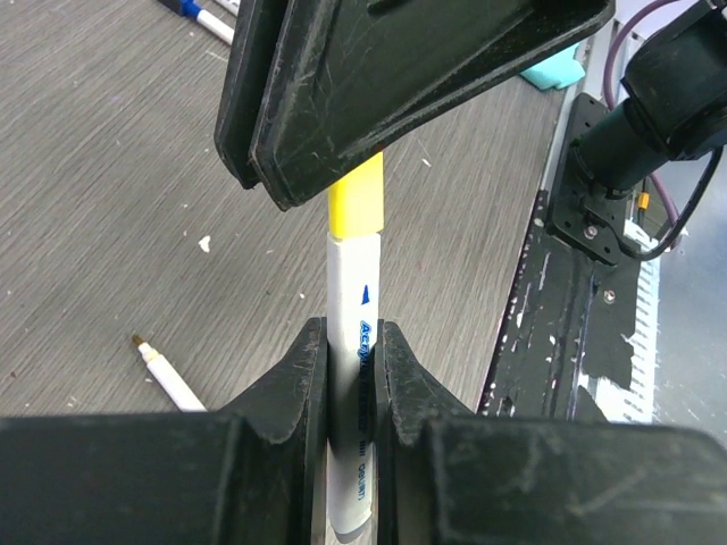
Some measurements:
point-to-point distance the surface at <633, 374>–the surface at <148, 390>: 327 millimeters
foreground pick, the surface at <368, 175> vs the surface at <22, 369>: the surface at <368, 175>
the surface at <633, 374> distance to camera: 360 millimeters
the surface at <651, 234> distance from lens: 453 millimeters
the surface at <262, 227> observed depth: 298 millimeters
